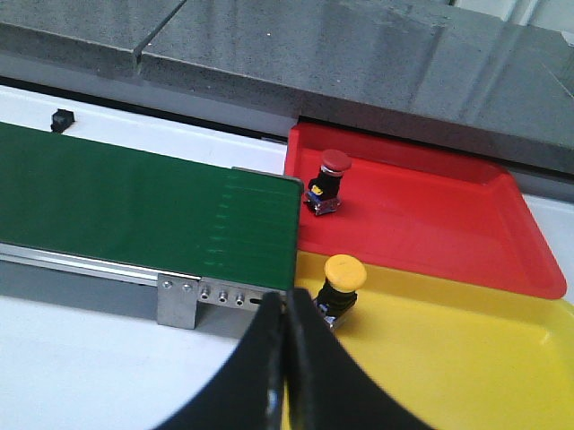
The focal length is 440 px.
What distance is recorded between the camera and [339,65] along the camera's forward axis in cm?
66.5

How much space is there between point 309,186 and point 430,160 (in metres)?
0.213

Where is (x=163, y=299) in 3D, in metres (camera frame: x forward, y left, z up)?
(0.370, 0.101, -0.079)

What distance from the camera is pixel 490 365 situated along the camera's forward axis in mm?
423

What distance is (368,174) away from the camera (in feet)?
2.052

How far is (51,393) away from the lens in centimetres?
33.5

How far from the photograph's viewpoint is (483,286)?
45.5cm

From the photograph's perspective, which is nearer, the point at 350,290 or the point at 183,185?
the point at 350,290

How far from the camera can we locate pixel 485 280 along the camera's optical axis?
0.463 metres

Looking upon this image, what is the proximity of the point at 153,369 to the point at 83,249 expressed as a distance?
113 millimetres

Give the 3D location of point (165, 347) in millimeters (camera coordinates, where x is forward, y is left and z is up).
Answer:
(380, 102, -122)

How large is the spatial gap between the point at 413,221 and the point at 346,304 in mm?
213

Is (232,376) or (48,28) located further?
(48,28)

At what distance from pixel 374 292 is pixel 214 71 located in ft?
1.126

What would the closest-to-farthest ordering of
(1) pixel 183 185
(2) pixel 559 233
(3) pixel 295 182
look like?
1. (1) pixel 183 185
2. (3) pixel 295 182
3. (2) pixel 559 233

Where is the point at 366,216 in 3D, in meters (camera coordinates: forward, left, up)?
(0.557, -0.103, -0.015)

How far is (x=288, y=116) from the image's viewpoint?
0.620 meters

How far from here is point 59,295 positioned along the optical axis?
0.398 meters

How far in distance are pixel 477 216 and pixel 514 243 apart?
0.190ft

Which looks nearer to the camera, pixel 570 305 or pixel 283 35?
pixel 570 305

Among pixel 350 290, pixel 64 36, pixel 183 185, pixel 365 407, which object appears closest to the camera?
pixel 365 407

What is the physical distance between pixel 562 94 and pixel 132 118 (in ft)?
2.298

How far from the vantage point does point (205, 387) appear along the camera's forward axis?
0.235 feet
